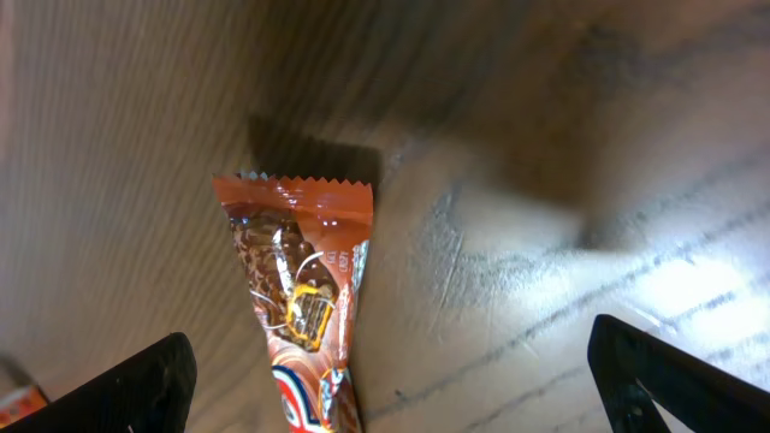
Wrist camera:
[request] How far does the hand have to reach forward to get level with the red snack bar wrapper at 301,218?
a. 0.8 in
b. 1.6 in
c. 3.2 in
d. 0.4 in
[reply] b. 1.6 in
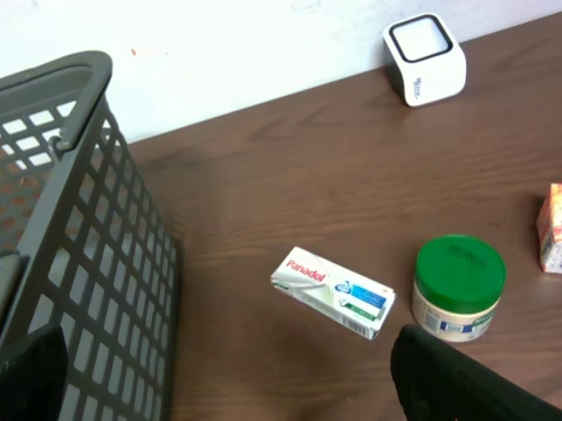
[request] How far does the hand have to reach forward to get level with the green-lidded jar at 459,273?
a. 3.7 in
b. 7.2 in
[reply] b. 7.2 in
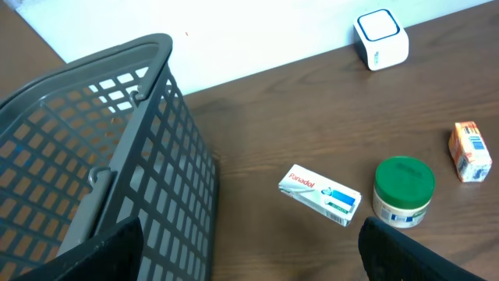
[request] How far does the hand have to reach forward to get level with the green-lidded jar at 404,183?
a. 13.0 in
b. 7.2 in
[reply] b. 7.2 in
